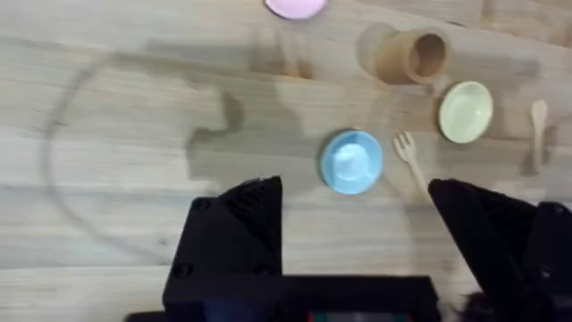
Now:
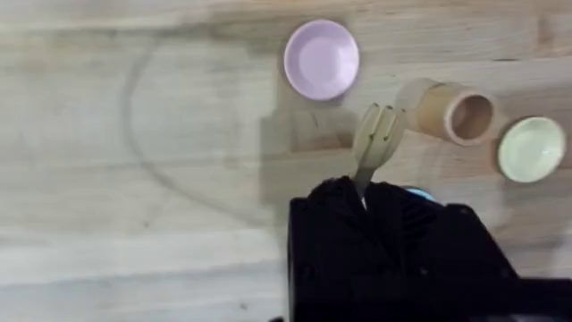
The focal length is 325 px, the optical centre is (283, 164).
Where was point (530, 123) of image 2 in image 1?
[468, 87]
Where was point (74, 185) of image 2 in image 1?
out of view
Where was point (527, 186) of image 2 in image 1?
[460, 149]
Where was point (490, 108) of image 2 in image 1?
[443, 49]
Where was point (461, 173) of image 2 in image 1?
[406, 126]
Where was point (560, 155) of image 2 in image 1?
[488, 121]
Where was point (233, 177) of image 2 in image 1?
[182, 87]
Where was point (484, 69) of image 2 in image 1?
[437, 27]
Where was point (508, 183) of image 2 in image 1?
[443, 144]
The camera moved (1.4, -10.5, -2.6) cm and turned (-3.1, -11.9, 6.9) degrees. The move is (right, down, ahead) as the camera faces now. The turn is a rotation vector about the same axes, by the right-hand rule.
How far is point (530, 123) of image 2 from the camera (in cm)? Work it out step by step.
In image 1: (468, 87)
Lens distortion: small
Without the rotation = (468, 87) rotated by (3.1, 11.9, -6.9) degrees = (561, 24)
Shift in y = 24 - 123 = -99 px
Pixels from centre = 24 - 164 = -140 px
Depth = (focal length × move down - pixels from centre × move ahead) / shift = (325 × (-10.5) - (-140) × (-2.6)) / (-99) = (-3412.5 - 364) / (-99) = -3776.5 / (-99) = 38.1 cm
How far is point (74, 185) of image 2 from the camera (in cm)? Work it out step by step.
In image 1: out of view, so can't triangulate
Depth ≈ 36.3 cm
